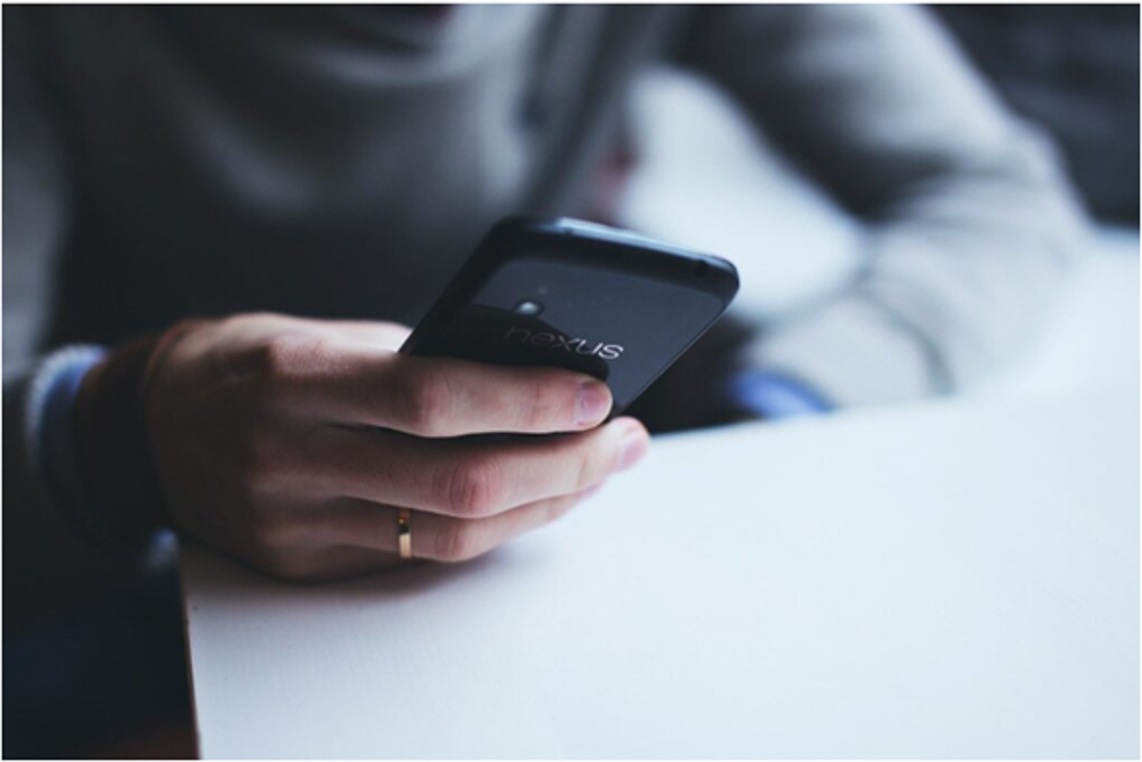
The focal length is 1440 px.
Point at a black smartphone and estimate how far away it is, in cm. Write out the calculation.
Position in the image: (576, 303)
Edges: (429, 311), (731, 299)
Size in pixels = sqrt((731 - 429)^2 + (311 - 299)^2) = 302 px
Physical size: about 6.9 cm
Depth = focal length * physical size / size in pixels = 1440 * 6.9 / 302 = 32.9 cm
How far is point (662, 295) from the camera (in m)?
0.33
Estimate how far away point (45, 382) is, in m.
0.43
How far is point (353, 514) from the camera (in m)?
0.37
